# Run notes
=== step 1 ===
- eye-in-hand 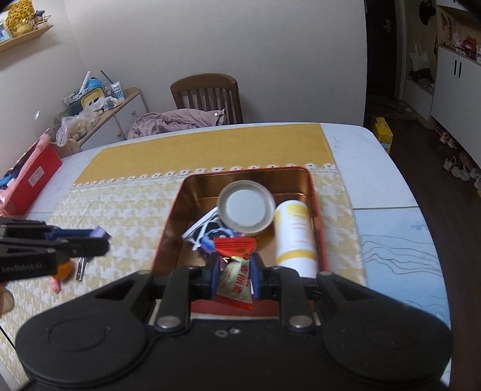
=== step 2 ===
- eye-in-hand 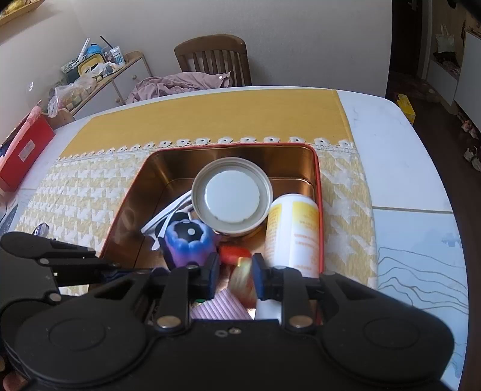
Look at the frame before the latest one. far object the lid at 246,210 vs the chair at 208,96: chair
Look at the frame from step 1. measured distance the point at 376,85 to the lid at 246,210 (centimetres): 289
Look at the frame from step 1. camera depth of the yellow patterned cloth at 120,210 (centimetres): 40
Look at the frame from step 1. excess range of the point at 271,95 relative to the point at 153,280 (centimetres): 101
